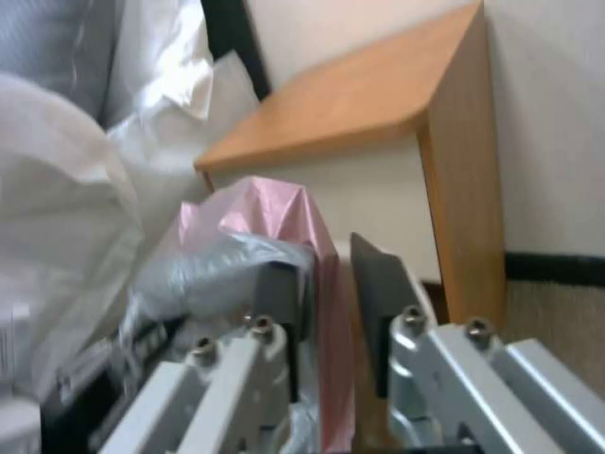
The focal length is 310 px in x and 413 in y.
[request] quick q: the surface at (318, 168) under 30 inches from the cam? Yes or no?
[reply] yes
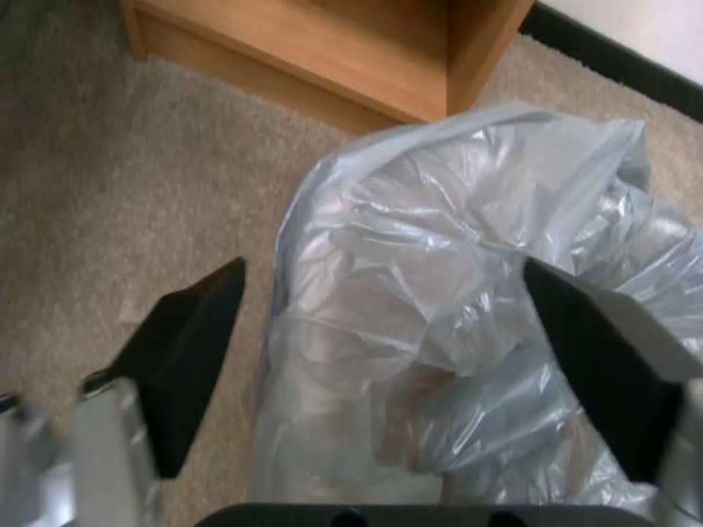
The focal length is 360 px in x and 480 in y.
[request] quick q: the surface at (136, 291) under 7.4 inches from the cam? Yes or no?
[reply] no
